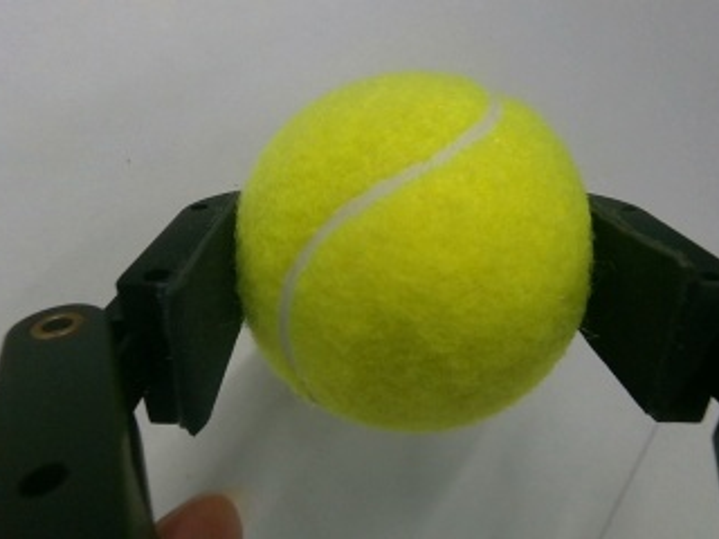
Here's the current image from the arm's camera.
Relative to the camera, point x=138, y=156 is deeper than point x=196, y=308 by 8.1 centimeters.
Between point x=454, y=497 and point x=281, y=174, the object deeper in the scene is point x=454, y=497.
The distance from the camera to point x=446, y=25 is 21.5 centimeters.
From the lens, point x=544, y=412 is about 15.2 centimeters away.
The z-distance from the camera to point x=133, y=131 is 16.6 centimeters.
